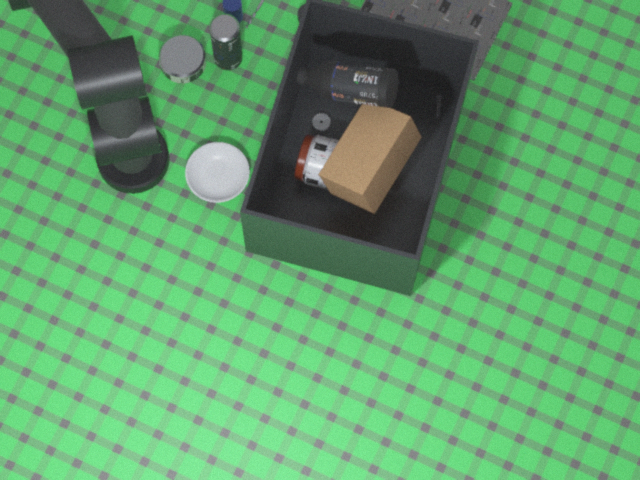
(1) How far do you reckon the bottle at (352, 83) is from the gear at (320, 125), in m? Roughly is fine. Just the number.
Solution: 0.2
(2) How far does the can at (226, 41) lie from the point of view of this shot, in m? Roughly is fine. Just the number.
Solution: 2.7
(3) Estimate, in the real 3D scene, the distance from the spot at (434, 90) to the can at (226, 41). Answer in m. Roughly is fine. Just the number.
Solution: 0.4
